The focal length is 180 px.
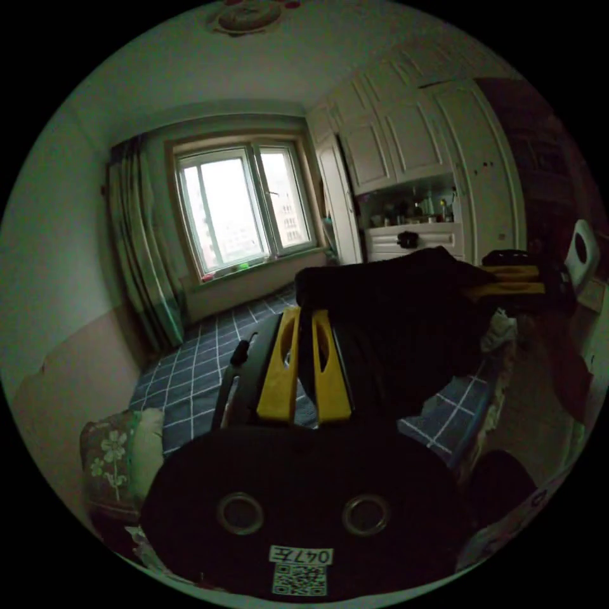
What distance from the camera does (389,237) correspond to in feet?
4.905

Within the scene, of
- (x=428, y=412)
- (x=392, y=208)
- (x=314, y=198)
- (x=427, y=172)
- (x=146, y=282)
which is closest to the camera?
(x=428, y=412)

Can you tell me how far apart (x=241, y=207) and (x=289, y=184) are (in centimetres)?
74.7

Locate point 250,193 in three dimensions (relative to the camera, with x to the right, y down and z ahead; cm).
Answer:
(-75.2, -154.7, 202.5)

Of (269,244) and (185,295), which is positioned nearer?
(185,295)

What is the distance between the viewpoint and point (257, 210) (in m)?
2.064

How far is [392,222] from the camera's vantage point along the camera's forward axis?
1466mm

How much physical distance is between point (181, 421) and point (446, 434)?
3.592 feet

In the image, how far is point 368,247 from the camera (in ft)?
5.770

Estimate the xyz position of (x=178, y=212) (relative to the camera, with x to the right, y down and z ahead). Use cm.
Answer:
(-128.8, -97.8, 136.8)

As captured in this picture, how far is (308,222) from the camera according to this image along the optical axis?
2292mm

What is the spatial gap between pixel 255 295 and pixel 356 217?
1.399 metres

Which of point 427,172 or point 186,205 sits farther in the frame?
point 186,205

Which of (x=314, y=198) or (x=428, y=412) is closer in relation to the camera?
(x=428, y=412)

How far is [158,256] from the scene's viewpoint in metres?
1.263

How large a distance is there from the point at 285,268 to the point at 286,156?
1692mm

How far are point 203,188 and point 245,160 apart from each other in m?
0.683

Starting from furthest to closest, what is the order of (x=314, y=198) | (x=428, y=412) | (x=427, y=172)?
(x=314, y=198) > (x=427, y=172) > (x=428, y=412)

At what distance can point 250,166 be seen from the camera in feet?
5.753

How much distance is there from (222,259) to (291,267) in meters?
0.879

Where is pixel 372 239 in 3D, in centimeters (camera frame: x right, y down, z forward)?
(66.3, -72.2, 167.9)

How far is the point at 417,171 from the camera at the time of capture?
96.7cm

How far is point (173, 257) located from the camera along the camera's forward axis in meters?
1.464
